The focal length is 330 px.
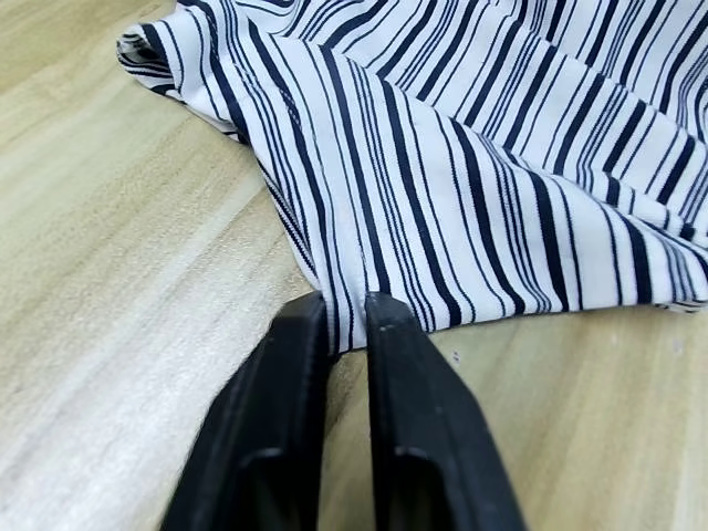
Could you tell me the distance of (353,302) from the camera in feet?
0.332

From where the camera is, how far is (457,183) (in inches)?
4.66

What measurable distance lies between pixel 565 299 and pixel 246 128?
124mm

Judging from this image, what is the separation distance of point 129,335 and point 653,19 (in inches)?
10.38

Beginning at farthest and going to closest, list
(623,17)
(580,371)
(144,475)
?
(623,17)
(580,371)
(144,475)

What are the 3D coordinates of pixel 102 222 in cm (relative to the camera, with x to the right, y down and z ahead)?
(-7.8, -1.9, 10.3)

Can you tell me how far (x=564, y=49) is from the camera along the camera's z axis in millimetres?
161

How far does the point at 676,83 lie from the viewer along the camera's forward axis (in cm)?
16.1

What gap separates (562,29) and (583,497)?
0.651ft

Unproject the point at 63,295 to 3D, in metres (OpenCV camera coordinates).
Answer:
(-0.081, 0.003, 0.093)

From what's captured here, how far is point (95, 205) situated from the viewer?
10.5 cm

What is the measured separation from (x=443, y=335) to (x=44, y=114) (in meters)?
0.154

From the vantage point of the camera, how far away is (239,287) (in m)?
0.102

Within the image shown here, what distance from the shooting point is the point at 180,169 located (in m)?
0.113

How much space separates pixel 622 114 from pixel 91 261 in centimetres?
21.1

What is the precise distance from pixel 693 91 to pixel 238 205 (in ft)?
0.731

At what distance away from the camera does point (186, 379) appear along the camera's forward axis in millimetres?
91

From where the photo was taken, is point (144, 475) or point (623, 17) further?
point (623, 17)

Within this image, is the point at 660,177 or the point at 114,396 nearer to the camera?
the point at 114,396

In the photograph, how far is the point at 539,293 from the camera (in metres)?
0.115

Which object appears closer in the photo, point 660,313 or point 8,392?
point 8,392

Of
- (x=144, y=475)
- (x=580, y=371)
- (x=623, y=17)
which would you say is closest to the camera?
(x=144, y=475)

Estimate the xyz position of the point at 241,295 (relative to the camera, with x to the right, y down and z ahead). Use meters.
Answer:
(-0.035, 0.004, 0.102)
